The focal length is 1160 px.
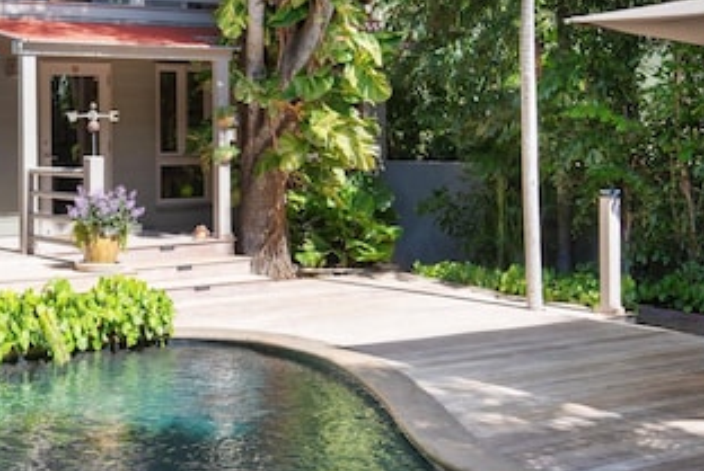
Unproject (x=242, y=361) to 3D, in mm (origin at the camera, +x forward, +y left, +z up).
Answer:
(9012, 851, -975)

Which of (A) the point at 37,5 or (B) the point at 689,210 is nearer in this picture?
(B) the point at 689,210

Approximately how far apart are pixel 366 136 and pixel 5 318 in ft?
18.8

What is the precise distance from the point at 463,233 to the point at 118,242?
4.78 m

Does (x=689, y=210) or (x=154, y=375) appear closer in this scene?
(x=154, y=375)

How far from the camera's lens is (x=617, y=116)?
12135 mm

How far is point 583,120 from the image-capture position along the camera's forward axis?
40.6 feet

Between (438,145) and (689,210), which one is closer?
(689,210)

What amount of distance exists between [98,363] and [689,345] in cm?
450

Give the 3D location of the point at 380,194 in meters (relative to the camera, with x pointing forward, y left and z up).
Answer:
(14.80, -0.35, 0.52)

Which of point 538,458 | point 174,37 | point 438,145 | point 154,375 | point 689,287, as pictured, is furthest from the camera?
point 438,145

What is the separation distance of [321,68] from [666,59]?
3.76 metres

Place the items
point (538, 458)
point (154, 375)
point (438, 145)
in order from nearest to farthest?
point (538, 458) < point (154, 375) < point (438, 145)

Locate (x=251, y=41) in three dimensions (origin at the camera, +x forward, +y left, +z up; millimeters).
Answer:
(13306, 1162, 2253)

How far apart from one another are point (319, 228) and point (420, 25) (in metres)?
2.78

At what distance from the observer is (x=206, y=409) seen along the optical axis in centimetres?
751

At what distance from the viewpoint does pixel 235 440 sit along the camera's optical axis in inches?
267

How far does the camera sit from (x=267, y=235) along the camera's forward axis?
44.3ft

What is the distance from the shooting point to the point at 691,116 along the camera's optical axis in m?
11.6

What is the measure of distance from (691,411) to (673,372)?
3.72ft

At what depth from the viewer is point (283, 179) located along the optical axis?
13543mm

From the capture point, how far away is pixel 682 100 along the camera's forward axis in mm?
11607

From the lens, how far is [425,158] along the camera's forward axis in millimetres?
17997
